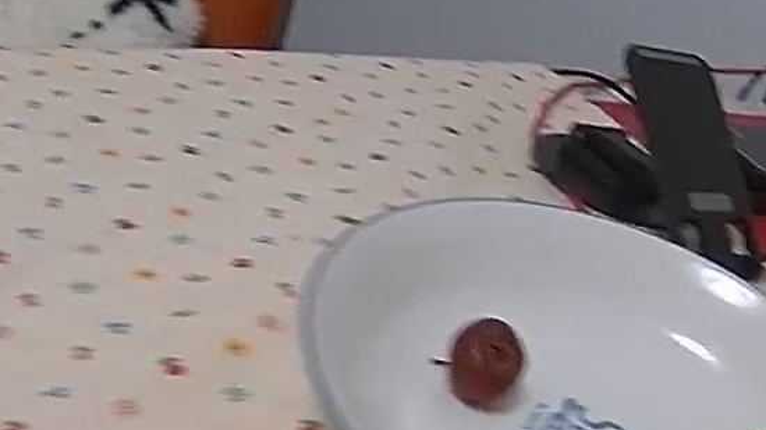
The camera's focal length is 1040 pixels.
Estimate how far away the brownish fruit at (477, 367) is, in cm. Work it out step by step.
Physical size ≈ 2.8 cm
Opposite edges: (454, 395), (511, 329)
Size in the image = √((511 - 454)² + (395 - 329)²) = 87 px
Distance from the camera = focal length · physical size / size in the image = 1040 · 2.8 / 87 = 33.5 cm
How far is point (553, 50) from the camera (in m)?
1.333
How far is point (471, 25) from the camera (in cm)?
148.9
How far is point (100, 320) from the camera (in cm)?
34.0
